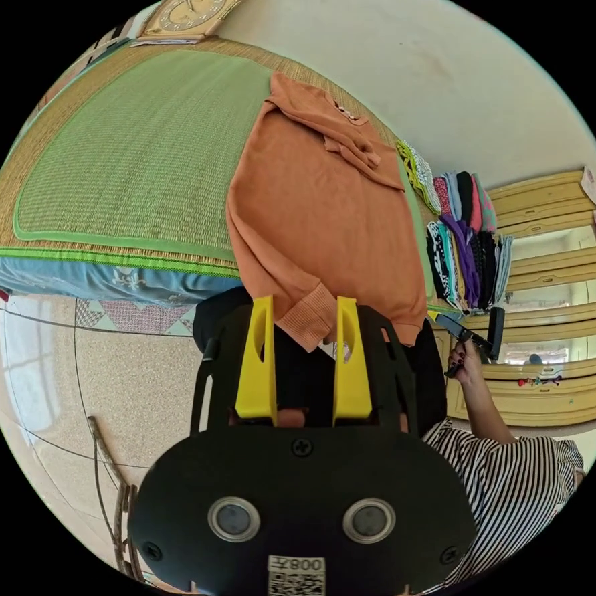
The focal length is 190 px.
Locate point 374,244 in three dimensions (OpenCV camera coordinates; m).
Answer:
(0.191, -0.136, 0.440)

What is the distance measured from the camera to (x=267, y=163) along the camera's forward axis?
1.033 ft

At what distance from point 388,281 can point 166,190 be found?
1.636 ft

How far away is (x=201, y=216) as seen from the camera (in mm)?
237

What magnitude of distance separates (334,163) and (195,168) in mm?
351

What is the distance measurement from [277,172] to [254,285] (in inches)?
9.94

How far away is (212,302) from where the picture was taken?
1.151 feet

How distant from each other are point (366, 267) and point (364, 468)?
1.357 feet

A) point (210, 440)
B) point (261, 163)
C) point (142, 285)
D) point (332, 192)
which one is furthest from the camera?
point (332, 192)

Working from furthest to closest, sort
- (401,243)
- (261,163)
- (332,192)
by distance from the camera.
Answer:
(401,243)
(332,192)
(261,163)

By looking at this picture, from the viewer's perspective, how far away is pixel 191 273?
0.782 ft

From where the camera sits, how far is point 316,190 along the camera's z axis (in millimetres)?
371

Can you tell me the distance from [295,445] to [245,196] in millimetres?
319

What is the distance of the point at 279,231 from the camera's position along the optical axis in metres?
0.307

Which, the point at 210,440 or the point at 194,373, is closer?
the point at 210,440

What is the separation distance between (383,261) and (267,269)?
343 millimetres

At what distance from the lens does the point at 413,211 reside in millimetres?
661

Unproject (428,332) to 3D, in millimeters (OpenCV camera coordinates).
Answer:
(448, 113, 545)

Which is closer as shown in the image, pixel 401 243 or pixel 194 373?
pixel 401 243

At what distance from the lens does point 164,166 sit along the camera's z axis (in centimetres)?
21.1

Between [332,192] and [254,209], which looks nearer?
[254,209]

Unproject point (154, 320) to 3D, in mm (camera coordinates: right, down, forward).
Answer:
(-594, 84, 639)

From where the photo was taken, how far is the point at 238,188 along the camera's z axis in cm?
24.6
